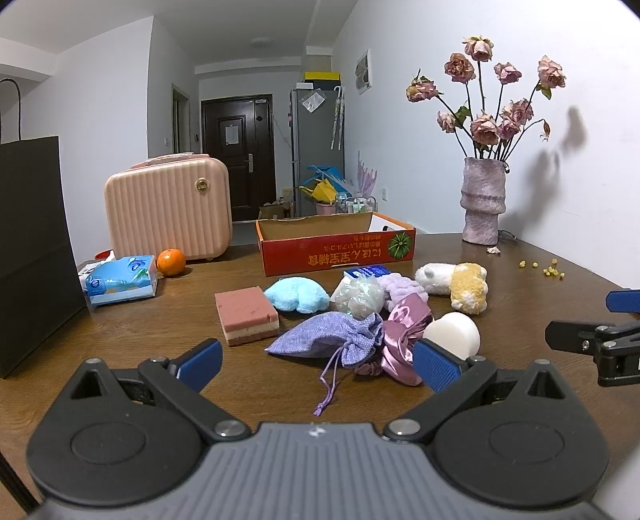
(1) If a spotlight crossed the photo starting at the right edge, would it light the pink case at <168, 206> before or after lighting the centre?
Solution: After
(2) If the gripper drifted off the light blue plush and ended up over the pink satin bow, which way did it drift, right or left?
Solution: Right
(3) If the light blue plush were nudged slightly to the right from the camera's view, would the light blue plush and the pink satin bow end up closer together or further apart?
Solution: Closer together
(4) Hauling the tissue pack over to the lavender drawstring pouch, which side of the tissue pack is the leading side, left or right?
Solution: Right
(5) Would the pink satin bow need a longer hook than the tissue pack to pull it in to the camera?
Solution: No
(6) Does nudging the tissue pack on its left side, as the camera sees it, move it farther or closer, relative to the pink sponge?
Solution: Closer
